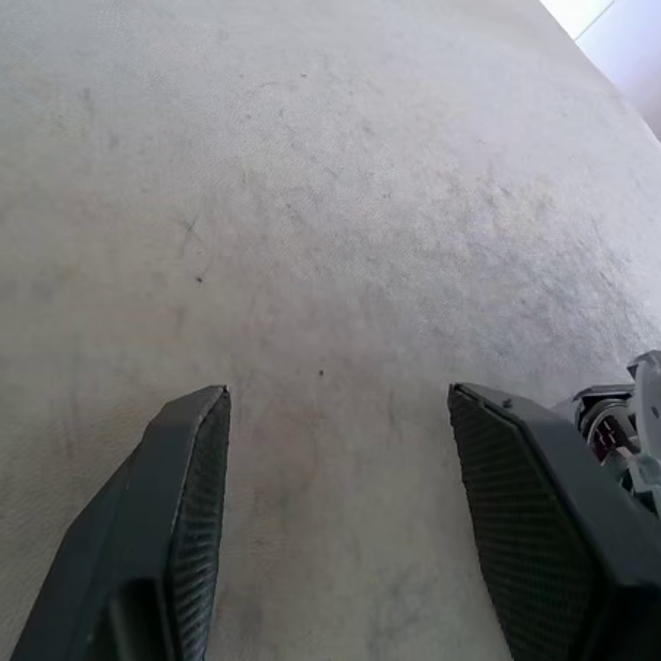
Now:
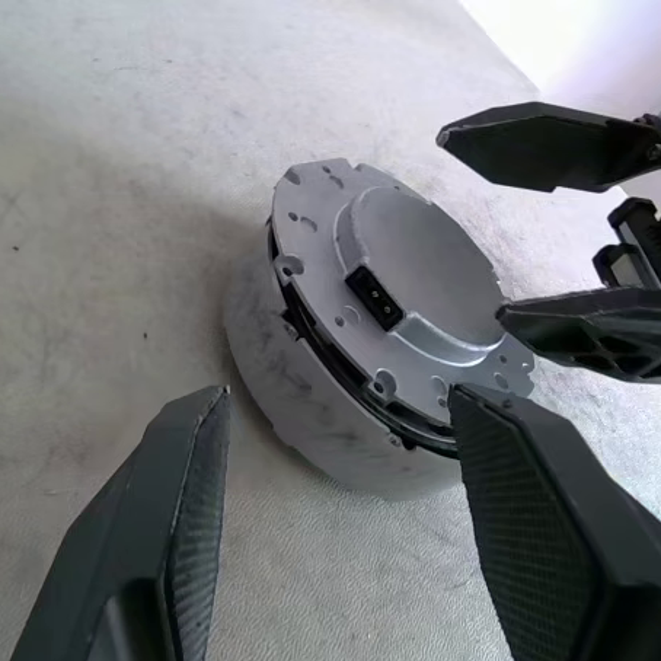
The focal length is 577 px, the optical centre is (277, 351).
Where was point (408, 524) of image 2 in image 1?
hidden
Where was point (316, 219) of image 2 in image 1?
moved
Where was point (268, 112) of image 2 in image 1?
[394, 128]
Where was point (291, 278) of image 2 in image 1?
moved
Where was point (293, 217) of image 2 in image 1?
moved
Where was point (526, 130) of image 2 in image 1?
moved
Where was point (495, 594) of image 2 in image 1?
on the gripper
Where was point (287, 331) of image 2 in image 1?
moved
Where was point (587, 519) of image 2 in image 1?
on the gripper
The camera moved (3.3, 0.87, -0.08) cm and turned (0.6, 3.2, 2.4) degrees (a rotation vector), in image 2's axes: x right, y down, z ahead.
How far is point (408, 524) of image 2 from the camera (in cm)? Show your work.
Same point in image 1: hidden, so can't triangulate
Depth ≈ 13.8 cm
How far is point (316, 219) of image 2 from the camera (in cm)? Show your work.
Same point in image 1: it moved, so can't triangulate
Depth ≈ 13.9 cm
